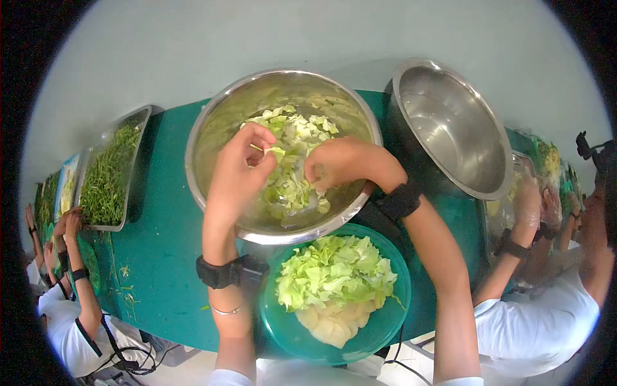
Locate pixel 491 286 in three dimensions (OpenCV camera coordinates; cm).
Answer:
(40.7, 19.2, 30.6)

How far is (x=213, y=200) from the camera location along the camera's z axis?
0.189 meters

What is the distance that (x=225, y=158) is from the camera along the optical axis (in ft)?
0.627

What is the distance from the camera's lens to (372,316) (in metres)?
0.323

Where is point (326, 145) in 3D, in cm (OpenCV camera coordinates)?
(0.9, -8.6, 27.6)

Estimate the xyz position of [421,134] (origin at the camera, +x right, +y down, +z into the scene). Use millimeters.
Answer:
(252, -177, 424)

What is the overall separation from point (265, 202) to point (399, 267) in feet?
0.809

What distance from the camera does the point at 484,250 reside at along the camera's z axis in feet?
1.185

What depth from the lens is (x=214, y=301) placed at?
0.237m

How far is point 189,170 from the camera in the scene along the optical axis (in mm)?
242

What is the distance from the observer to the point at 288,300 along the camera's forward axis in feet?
0.930

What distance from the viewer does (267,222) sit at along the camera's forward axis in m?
0.329

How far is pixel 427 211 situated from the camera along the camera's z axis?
221 mm
